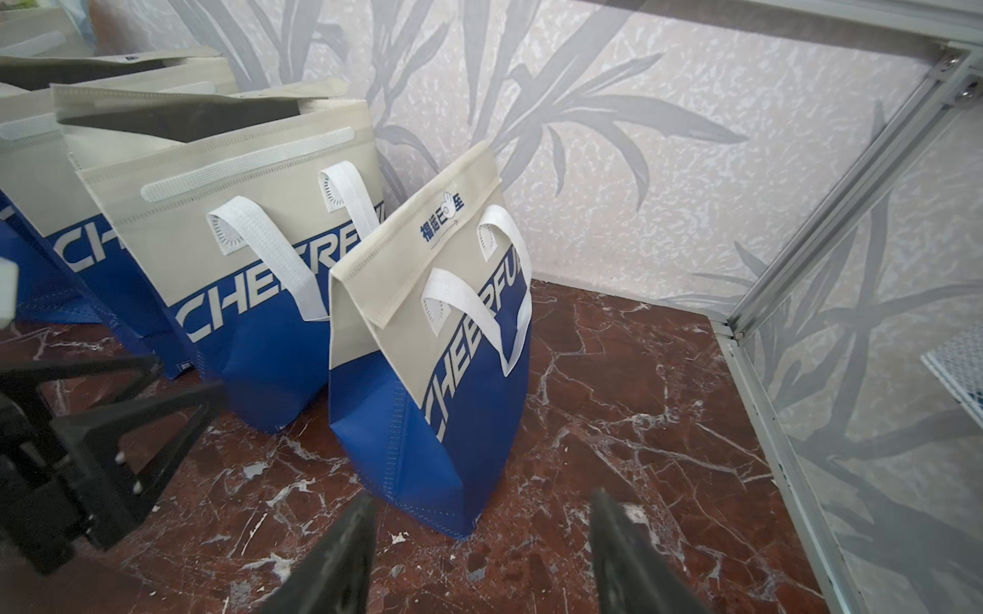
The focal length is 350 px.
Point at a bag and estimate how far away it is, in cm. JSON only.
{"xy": [428, 385], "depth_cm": 20.7}
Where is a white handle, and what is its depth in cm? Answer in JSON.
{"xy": [240, 222], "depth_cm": 24.9}
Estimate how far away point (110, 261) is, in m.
0.300
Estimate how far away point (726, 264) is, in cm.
57.2
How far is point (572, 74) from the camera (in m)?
0.443
